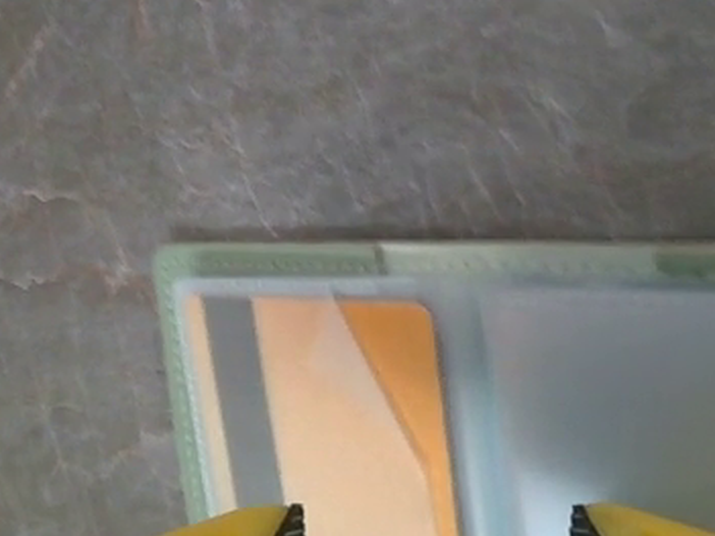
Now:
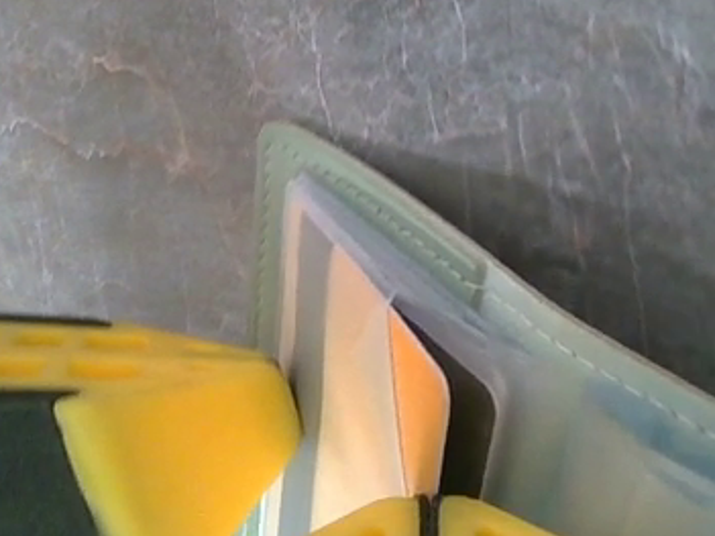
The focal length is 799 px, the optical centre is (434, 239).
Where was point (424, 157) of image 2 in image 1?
[349, 227]
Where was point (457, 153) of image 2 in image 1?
[378, 218]
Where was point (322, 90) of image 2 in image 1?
[250, 184]
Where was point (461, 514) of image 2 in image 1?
moved
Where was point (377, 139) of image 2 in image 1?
[306, 219]
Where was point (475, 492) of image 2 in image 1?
moved
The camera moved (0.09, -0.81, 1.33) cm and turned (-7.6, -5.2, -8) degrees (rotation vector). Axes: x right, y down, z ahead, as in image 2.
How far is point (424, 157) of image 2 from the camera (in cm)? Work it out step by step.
In image 1: (349, 227)
Lens distortion: small
With the camera's turn undone = (349, 227) rotated by (7.6, 5.2, 8) degrees = (431, 114)
Disparity in y = 114 - 157 = -43 px
Pixels from centre = 114 - 239 = -125 px
Depth = (focal length * move down - pixels from centre * move ahead) / disparity = (799 * (-0.81) - (-125) * 1.33) / (-43) = (-647.19 - (-166.25)) / (-43) = -480.94 / (-43) = 11.2 cm
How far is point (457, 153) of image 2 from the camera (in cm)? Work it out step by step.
In image 1: (378, 218)
Lens distortion: small
With the camera's turn undone = (378, 218) rotated by (7.6, 5.2, 8) degrees = (461, 109)
Disparity in y = 109 - 153 = -44 px
Pixels from centre = 109 - 239 = -130 px
Depth = (focal length * move down - pixels from centre * move ahead) / disparity = (799 * (-0.81) - (-130) * 1.33) / (-44) = (-647.19 - (-172.9)) / (-44) = -474.29 / (-44) = 10.8 cm
